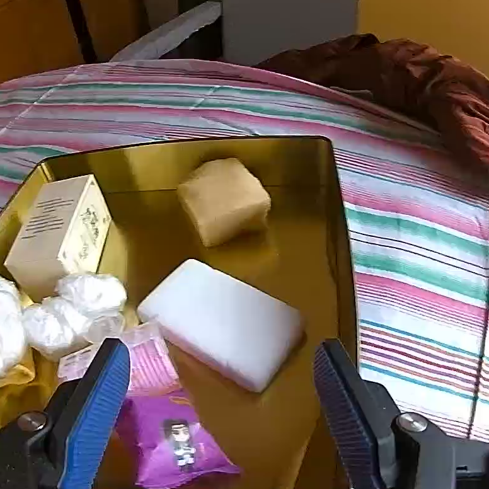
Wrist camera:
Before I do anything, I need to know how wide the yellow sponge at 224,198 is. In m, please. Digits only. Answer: 0.06
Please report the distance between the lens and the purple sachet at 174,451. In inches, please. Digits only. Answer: 6
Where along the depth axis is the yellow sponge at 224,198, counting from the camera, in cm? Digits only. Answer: 29
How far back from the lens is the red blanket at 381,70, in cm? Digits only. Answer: 39
